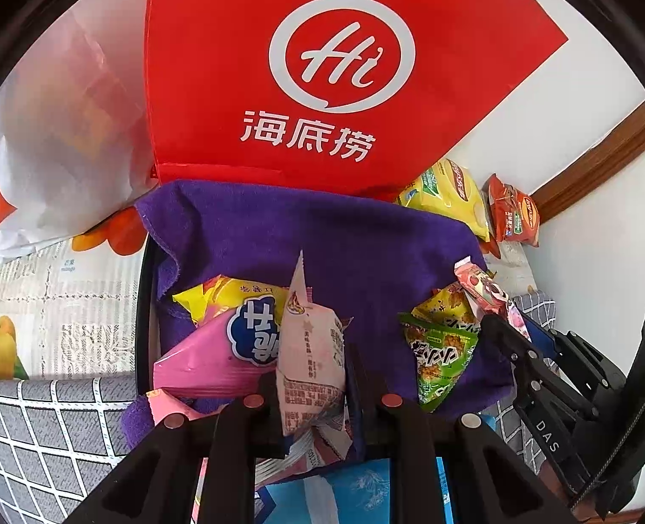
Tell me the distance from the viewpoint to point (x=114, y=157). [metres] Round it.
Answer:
Depth: 0.14 m.
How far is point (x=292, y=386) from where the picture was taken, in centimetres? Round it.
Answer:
The depth is 8 cm.
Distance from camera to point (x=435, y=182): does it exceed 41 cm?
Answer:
no
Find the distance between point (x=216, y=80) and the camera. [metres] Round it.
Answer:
0.12 m.
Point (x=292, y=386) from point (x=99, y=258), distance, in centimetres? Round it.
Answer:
I get 20 cm.
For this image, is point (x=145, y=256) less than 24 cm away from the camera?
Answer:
yes
